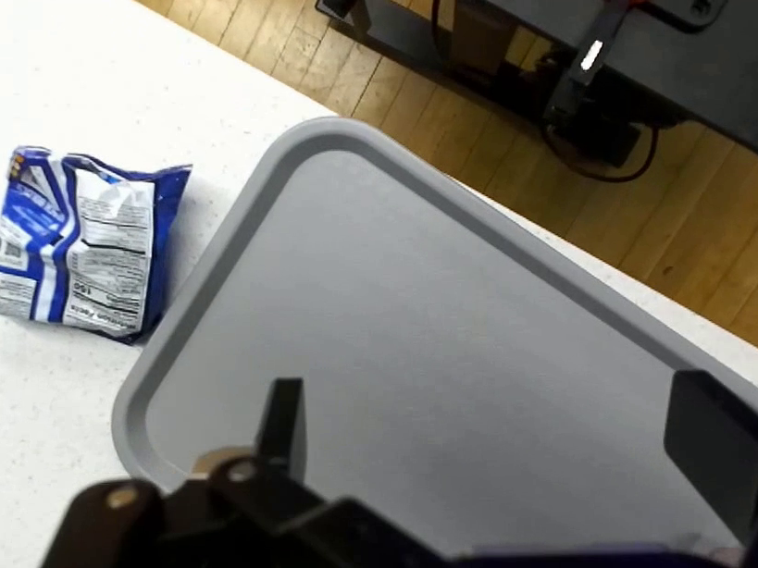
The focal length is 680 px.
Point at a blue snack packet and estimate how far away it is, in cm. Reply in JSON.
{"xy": [80, 274], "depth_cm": 44.2}
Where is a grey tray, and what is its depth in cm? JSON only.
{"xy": [483, 366], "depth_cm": 46.6}
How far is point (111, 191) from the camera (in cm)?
42.0
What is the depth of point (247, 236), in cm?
47.0
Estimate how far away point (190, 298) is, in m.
0.470
